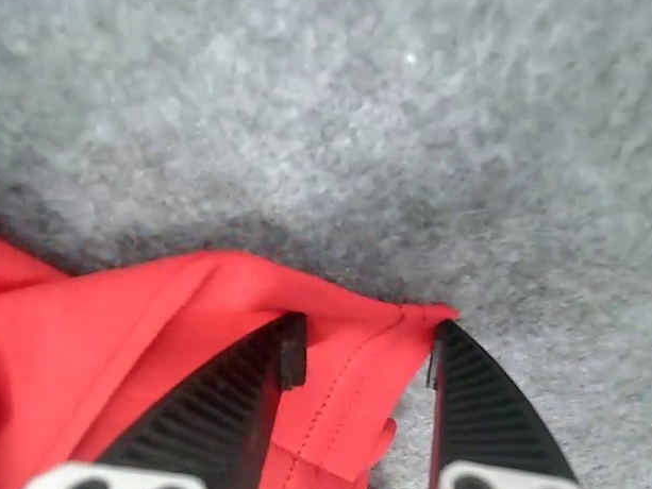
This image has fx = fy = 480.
Give me the range from the camera to the spot at pixel (2, 339). Answer in centimeters. Format: JSON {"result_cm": 11.3}
Compute the depth of the spot at pixel (533, 83) in camera coordinates. Answer in centimeters. Format: JSON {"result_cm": 7.5}
Of the two, the spot at pixel (79, 196) and the spot at pixel (586, 369), which is closest to the camera? Format: JSON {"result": "spot at pixel (79, 196)"}
Answer this for the image: the spot at pixel (498, 179) closer to the camera than the spot at pixel (328, 440)? Format: JSON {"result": true}
Depth estimate for the spot at pixel (413, 191), please. Answer in centimeters. Format: JSON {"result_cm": 8.7}
